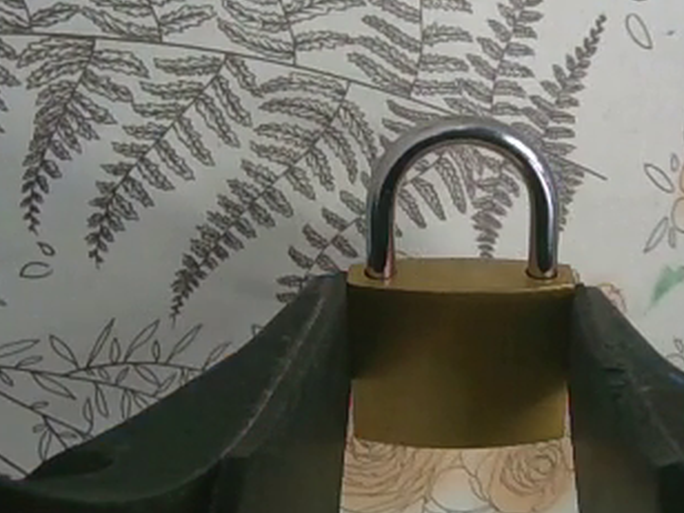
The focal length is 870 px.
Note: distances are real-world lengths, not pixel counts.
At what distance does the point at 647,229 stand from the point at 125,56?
0.123 m

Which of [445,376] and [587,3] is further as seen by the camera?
[587,3]

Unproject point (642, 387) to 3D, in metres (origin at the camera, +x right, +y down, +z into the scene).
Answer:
(0.034, 0.015, 0.095)

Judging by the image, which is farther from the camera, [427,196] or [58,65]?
[427,196]

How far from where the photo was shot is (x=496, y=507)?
8.35 inches

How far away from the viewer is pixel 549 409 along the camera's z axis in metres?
0.147

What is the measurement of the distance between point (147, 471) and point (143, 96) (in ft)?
0.330

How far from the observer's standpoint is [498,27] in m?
0.179

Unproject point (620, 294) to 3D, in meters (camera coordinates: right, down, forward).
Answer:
(0.068, 0.009, 0.206)

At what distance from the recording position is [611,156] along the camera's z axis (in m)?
0.195

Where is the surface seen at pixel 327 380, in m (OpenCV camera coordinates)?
(-0.001, 0.016, 0.115)

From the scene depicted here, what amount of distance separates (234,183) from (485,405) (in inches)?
2.57

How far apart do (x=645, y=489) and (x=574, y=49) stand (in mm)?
132

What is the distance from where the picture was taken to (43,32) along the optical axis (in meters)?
0.156

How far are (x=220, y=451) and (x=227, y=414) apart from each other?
0.010 metres

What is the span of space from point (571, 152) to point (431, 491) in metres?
0.085

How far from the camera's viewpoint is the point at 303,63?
17.0cm

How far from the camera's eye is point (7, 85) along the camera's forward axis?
15.7cm

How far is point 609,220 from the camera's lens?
19.9 centimetres

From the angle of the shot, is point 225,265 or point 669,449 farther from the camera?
point 225,265

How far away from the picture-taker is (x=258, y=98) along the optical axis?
16.9cm

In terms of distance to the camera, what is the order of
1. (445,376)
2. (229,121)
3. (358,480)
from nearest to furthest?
(445,376)
(229,121)
(358,480)

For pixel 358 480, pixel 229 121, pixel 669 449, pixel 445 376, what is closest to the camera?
pixel 669 449
